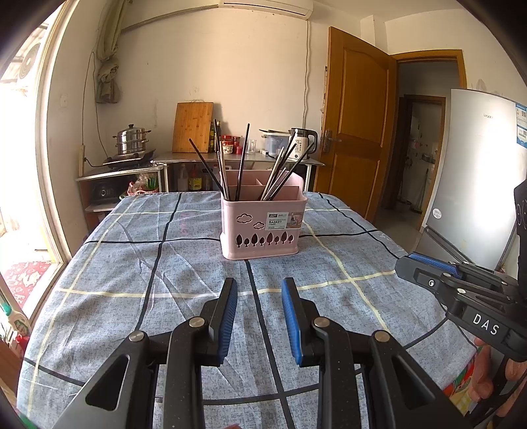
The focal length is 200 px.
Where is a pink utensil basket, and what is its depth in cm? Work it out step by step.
Position in the image: (255, 228)
Opposite edges: (221, 214), (302, 216)
Apparent size = √((302 − 221)² + (216 − 214)²) = 81 px
True size ≈ 14.2 cm
Depth = focal length × true size ÷ apparent size = 200 × 14.2 ÷ 81 = 35.1 cm
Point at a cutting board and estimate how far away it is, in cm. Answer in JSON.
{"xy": [193, 116], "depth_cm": 138.9}
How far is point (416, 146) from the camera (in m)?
2.564
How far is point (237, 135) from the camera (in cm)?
159.9
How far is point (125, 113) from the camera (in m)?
1.232
